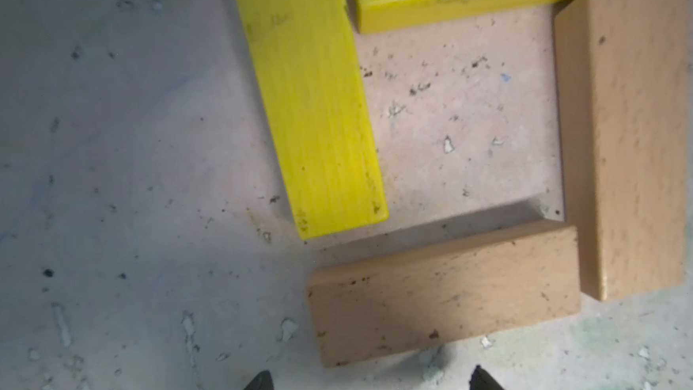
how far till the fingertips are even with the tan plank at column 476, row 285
~6 millimetres

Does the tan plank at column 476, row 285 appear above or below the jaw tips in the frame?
above

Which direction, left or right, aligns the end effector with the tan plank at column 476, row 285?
right

